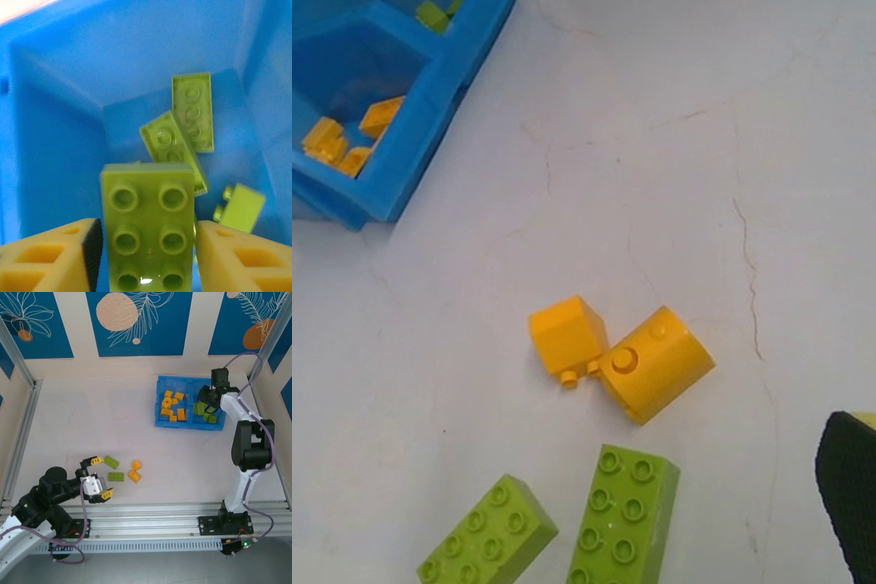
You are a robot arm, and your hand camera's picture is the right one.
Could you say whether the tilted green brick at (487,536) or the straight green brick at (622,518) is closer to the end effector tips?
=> The straight green brick.
